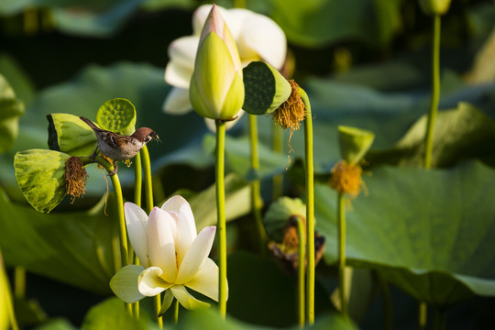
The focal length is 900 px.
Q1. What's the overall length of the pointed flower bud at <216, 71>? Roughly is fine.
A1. 14 centimetres

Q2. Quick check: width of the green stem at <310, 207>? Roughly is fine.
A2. 1 centimetre

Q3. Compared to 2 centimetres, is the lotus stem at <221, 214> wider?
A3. No

